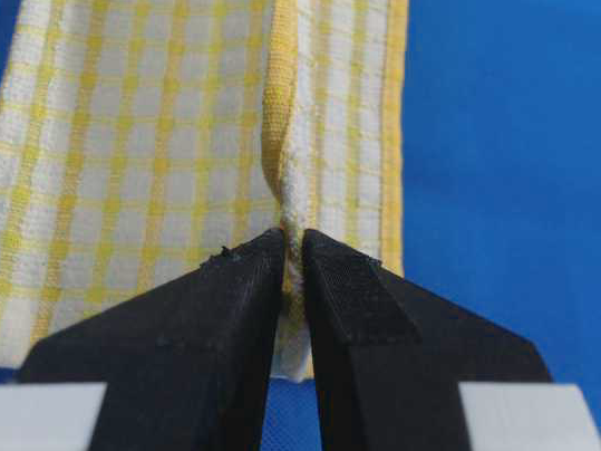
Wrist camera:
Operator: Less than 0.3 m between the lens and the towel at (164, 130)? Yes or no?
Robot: yes
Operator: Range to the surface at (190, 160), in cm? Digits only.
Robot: 22.3
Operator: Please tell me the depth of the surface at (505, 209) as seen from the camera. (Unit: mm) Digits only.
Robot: 261
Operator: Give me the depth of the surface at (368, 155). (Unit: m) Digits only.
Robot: 0.246
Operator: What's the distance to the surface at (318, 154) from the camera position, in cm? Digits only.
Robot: 23.8
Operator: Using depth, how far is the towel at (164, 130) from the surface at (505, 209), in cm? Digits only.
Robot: 12.6
